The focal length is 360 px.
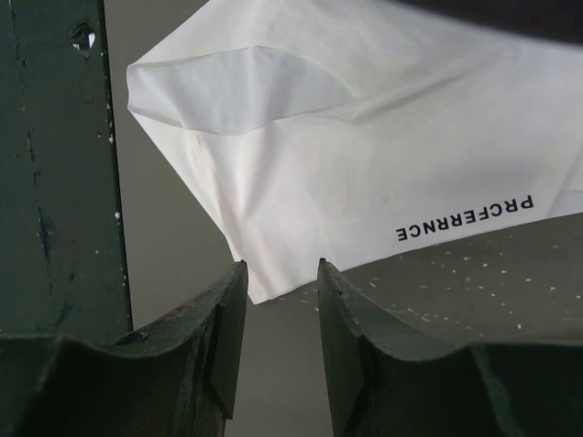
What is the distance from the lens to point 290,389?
0.257 meters

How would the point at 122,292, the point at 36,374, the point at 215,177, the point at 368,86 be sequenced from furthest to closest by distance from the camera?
the point at 122,292, the point at 215,177, the point at 368,86, the point at 36,374

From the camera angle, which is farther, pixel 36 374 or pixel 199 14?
pixel 199 14

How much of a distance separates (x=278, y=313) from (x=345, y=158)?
0.378 feet

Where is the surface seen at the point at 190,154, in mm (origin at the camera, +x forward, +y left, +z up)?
(242, 68, 43)

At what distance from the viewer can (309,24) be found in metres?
0.217

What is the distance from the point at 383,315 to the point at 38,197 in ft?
0.890

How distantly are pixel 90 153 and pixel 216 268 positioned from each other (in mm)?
121

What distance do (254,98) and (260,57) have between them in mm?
25

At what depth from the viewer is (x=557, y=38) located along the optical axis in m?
0.198

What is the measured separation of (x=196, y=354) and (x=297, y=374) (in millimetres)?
208

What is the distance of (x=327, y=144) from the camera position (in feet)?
0.741

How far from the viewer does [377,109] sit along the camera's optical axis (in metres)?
0.217

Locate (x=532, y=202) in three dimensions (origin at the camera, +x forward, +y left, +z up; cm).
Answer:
(21.2, -14.4, 1.0)

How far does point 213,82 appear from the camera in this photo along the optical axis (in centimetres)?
23.2

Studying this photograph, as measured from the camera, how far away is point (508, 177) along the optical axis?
21.2 centimetres

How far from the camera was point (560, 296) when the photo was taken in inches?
8.58

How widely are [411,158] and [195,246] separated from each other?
6.09 inches

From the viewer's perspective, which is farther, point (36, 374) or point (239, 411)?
point (239, 411)

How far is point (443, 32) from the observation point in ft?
0.676

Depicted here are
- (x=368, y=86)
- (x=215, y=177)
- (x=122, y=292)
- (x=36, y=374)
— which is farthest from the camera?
(x=122, y=292)

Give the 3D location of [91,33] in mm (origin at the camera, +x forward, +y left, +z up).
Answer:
(238, 134, 124)

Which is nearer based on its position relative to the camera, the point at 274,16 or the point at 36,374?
the point at 36,374
